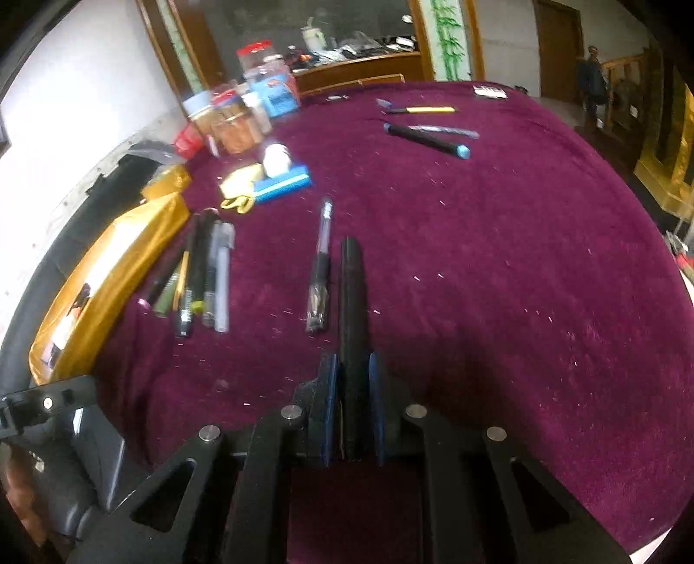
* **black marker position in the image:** (351, 294)
